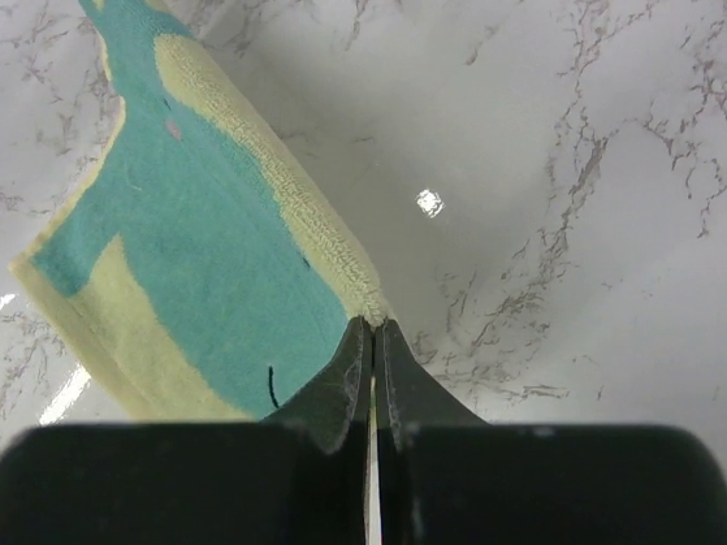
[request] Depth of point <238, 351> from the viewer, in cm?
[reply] roughly 28.2 centimeters
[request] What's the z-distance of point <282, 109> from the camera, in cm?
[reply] roughly 28.1 centimeters
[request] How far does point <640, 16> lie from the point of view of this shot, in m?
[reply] roughly 0.209 meters
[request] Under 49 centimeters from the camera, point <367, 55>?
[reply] yes
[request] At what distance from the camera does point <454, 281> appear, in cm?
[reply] roughly 23.9 centimeters
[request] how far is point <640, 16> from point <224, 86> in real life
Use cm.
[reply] roughly 17.7 centimeters
